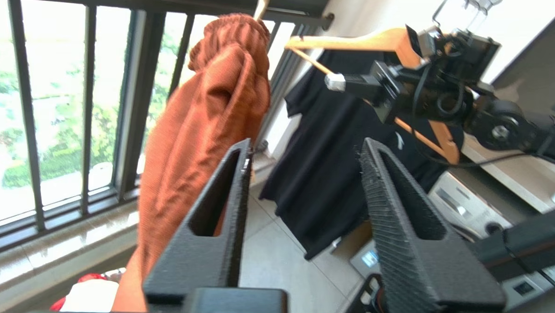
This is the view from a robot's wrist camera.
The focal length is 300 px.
Q: Along the viewing direction, how far away is pixel [31, 235] (inches)? Format: JSON
A: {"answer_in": 37.2}
Q: Along the viewing direction, how far away is pixel [337, 31] (inches)? Format: JSON
A: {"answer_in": 53.4}
Q: Along the viewing direction, how far away is pixel [324, 295] (inches)? Format: JSON
A: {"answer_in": 60.1}
Q: Along the viewing direction, how far away is pixel [267, 128] (inches)? Format: JSON
A: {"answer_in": 67.0}
Q: Along the viewing direction, how far away is pixel [499, 107] (inches)? Format: JSON
A: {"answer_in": 14.8}
Q: Along the viewing direction, how far away is pixel [507, 122] (inches)? Format: JSON
A: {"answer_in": 14.6}
